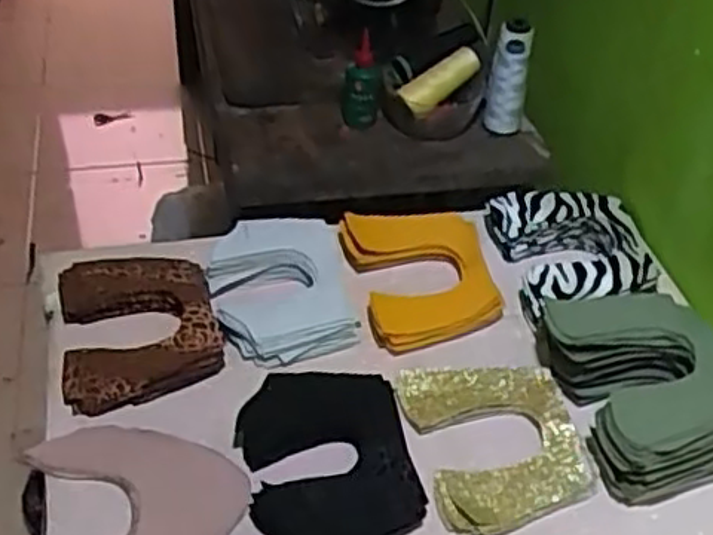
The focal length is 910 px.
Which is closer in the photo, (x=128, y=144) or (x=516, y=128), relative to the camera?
(x=516, y=128)

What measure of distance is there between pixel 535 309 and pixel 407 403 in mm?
167

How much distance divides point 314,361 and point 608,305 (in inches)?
10.49

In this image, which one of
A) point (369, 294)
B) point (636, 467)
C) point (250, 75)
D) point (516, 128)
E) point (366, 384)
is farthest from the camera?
point (250, 75)

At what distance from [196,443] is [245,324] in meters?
0.126

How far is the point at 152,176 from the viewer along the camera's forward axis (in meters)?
2.407

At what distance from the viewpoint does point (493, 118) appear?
1.135 m

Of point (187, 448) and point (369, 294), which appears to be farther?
point (369, 294)

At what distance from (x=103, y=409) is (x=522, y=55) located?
25.03 inches

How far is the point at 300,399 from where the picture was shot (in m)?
0.759

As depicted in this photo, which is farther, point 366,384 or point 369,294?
point 369,294

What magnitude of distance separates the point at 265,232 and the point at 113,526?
324mm

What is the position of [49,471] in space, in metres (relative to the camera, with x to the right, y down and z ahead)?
(-0.240, 0.160, 0.718)

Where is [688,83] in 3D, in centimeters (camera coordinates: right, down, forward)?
(34.1, -18.8, 93.4)

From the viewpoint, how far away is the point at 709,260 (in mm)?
897

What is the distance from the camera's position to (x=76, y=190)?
2434 millimetres

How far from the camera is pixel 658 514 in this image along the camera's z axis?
722mm

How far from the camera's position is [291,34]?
1262mm

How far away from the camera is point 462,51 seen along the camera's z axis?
1.108 m

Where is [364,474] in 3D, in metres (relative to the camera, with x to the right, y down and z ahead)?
(0.006, 0.160, 0.708)

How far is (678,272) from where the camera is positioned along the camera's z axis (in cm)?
94.3

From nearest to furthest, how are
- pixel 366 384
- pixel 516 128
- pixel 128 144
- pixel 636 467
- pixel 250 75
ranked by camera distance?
pixel 636 467 < pixel 366 384 < pixel 516 128 < pixel 250 75 < pixel 128 144

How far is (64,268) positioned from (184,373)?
6.86 inches
